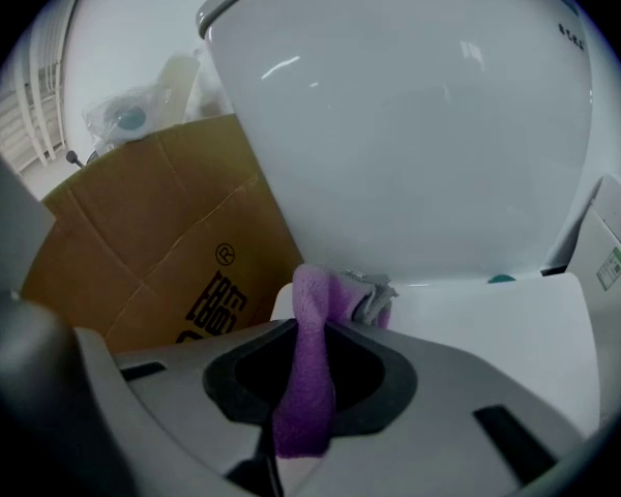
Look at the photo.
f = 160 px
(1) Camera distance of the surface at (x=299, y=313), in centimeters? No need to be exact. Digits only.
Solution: 10
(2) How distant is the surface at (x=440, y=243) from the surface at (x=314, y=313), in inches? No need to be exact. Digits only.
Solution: 5
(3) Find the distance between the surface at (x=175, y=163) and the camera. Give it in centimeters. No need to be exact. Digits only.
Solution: 14
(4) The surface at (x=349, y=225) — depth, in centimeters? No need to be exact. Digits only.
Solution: 14
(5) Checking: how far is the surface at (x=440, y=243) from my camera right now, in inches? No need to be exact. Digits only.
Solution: 5
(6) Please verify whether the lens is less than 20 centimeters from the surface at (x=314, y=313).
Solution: Yes
